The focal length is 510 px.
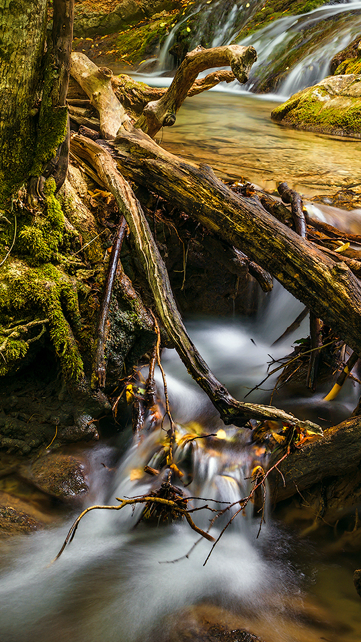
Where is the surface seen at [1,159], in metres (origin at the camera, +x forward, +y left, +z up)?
(2.57, 0.92, 0.83)

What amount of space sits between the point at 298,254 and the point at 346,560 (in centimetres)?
154

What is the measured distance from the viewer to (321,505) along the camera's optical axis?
2.67m

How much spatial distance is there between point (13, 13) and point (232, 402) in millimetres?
2117

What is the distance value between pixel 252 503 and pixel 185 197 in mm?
1846

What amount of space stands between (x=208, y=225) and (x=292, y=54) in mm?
8950

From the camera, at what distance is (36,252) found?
2717 millimetres

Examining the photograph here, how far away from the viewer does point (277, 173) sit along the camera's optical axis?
17.4 feet

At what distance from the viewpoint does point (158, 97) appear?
5000 mm

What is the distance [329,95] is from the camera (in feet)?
27.0

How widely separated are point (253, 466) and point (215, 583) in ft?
2.02

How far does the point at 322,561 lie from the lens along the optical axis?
2528 mm

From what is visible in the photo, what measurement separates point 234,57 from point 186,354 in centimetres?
208

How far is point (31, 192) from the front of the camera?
2685 millimetres

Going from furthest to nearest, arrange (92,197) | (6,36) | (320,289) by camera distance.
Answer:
1. (92,197)
2. (320,289)
3. (6,36)

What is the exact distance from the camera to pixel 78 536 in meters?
2.72

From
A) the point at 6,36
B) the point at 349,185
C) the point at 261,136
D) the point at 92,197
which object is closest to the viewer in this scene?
the point at 6,36

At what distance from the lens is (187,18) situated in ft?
46.0

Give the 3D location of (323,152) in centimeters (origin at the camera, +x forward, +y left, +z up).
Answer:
(642, -185, 218)

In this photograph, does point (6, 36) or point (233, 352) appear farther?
point (233, 352)

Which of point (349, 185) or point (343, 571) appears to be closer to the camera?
point (343, 571)

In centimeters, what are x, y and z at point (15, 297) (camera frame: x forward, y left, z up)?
(262, 85, 12)

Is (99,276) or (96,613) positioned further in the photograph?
(99,276)
